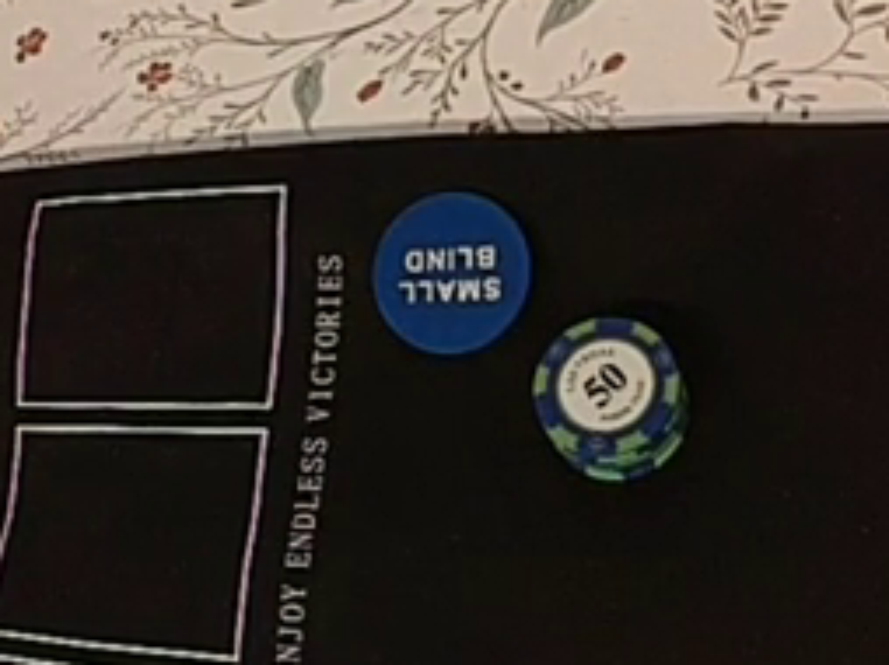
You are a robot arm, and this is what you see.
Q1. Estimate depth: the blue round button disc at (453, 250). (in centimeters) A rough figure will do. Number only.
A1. 35

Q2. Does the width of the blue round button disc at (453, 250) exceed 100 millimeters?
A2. No

